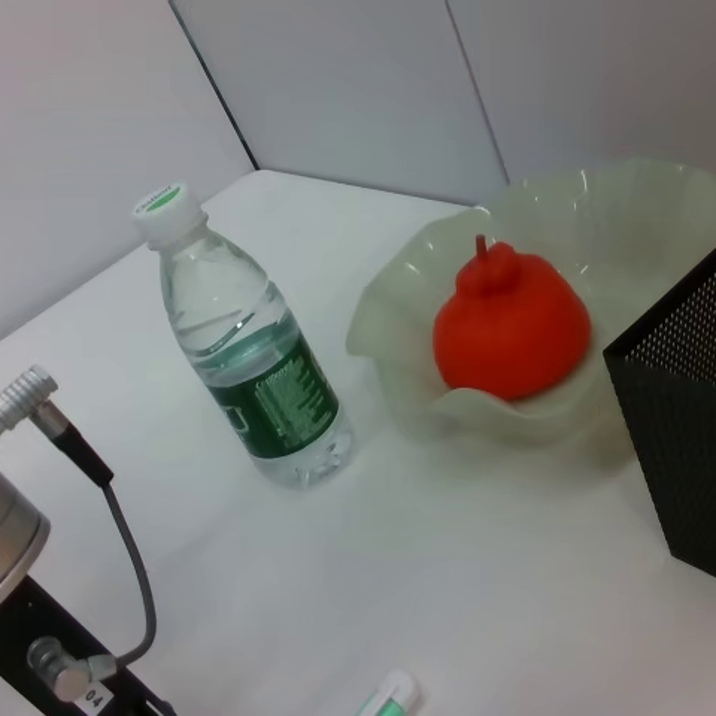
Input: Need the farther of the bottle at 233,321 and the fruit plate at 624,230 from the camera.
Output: the fruit plate
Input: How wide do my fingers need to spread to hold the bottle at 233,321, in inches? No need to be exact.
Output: 2 in
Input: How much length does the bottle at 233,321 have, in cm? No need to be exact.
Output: 18 cm
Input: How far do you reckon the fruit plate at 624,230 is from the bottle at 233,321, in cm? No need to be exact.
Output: 24 cm
